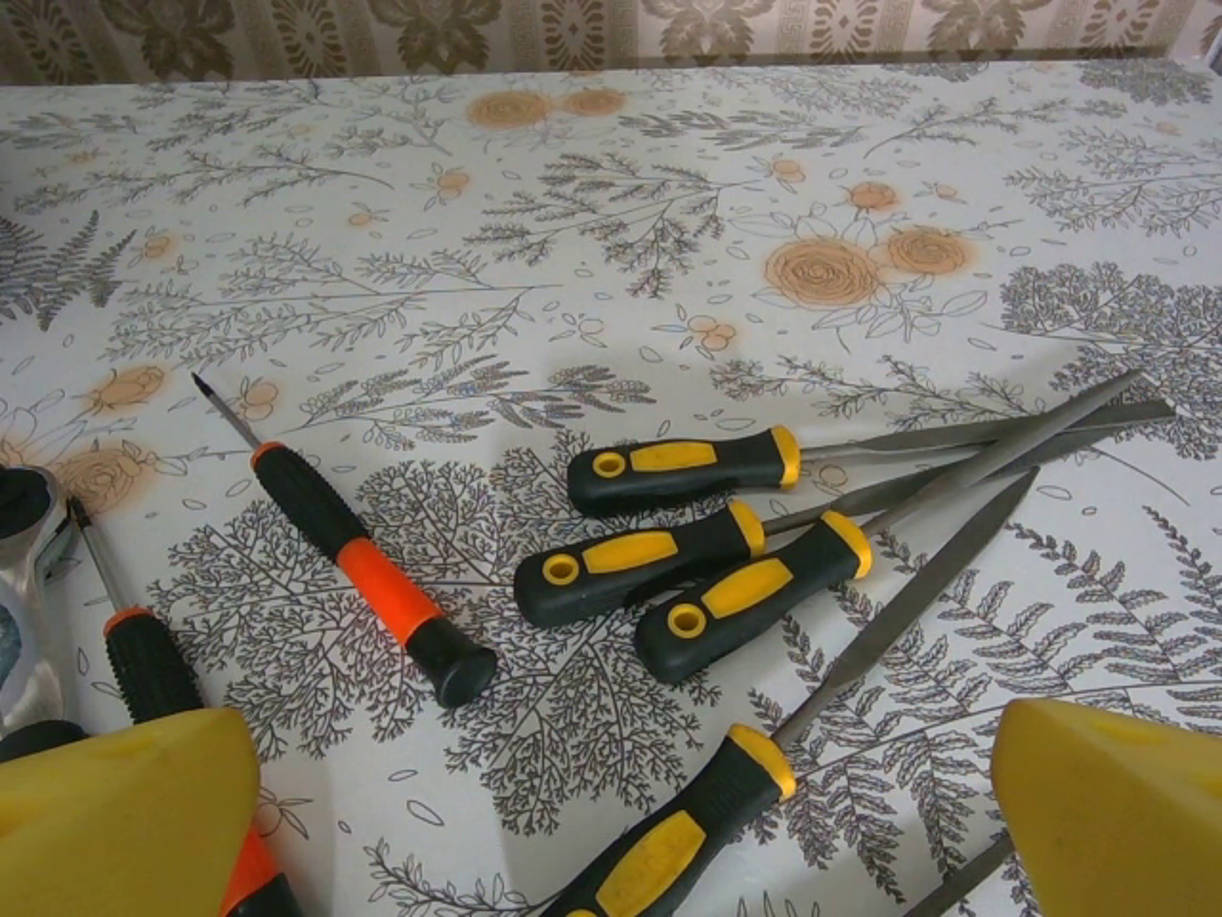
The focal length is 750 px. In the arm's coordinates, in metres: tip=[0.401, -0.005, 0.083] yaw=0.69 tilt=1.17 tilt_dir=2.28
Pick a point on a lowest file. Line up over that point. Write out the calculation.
Lowest file: pixel (659, 851)
Spot straight below the gripper: (634, 858)
Gap right in the picture ≈ 0.004 m
Gap up in the picture ≈ 0.000 m
Picture right, in the arm's axes = (cos(yaw), sin(yaw)) = (cos(0.69), sin(0.69)) = (0.771, 0.637)
Picture up, in the arm's axes = (-sin(yaw), cos(yaw)) = (-0.637, 0.771)
Move = gap right × picture right + gap up × picture up = 0.004 × (0.771, 0.637) + 0.000 × (-0.637, 0.771) = (0.003, 0.003) m
Goal = tip + move = (0.401, -0.005) + (0.003, 0.003) = (0.404, -0.002) m
Distance to move = √(0.003² + 0.003²) = 0.004 m
Lined up before the move (within 0.02 m)? 0.004 < 0.02, so yes
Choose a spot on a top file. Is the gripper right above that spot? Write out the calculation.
Top file: pixel (688, 469)
Spot straight below the gripper: (634, 858)
Gap right in the picture ≈ 0.015 m
Gap up in the picture ≈ 0.091 m
Picture right, in the arm's axes = (cos(yaw), sin(yaw)) = (cos(0.69), sin(0.69)) = (0.771, 0.637)
Picture up, in the arm's axes = (-sin(yaw), cos(yaw)) = (-0.637, 0.771)
Move = gap right × picture right + gap up × picture up = 0.015 × (0.771, 0.637) + 0.091 × (-0.637, 0.771) = (-0.046, 0.080) m
Goal = tip + move = (0.401, -0.005) + (-0.046, 0.080) = (0.355, 0.075) m
Distance to move = √((-0.046)² + 0.080²) = 0.092 m
Lined up (within 0.02 m)? 0.092 ≥ 0.02, so no
